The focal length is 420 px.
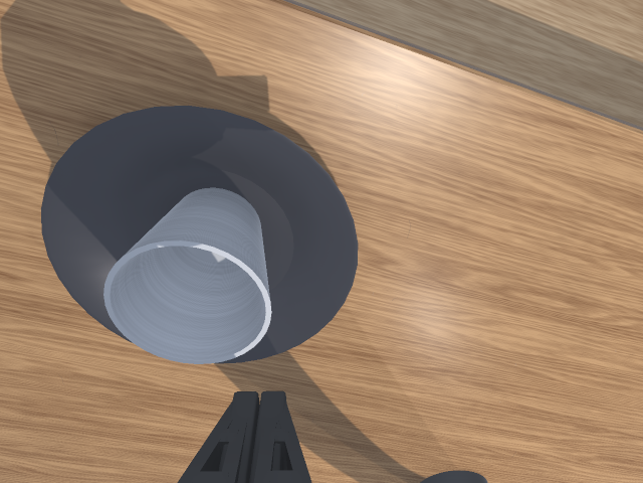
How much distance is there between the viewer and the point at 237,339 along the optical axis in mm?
246

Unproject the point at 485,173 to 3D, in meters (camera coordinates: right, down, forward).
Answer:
(0.110, -0.045, 0.277)

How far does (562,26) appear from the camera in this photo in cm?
82.6

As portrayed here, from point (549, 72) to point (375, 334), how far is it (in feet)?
2.625

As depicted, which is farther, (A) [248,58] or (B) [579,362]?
(B) [579,362]

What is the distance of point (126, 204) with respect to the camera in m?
0.276

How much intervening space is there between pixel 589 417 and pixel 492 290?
22.4cm

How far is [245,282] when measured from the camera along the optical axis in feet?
0.906

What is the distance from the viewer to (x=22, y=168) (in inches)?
10.46

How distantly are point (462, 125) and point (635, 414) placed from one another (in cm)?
38.8

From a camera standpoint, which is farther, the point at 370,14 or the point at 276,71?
the point at 370,14

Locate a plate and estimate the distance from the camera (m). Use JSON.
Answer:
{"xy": [178, 163], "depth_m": 0.261}

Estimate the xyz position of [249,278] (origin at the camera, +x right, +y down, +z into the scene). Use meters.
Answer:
(-0.047, 0.024, 0.275)

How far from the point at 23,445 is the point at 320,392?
0.316m

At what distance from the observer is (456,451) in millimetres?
461

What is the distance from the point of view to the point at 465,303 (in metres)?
0.341

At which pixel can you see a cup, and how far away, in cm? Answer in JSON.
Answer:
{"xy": [195, 283], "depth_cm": 28.1}

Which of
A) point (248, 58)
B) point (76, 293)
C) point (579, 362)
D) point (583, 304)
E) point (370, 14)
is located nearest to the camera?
point (248, 58)

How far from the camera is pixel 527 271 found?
324 mm
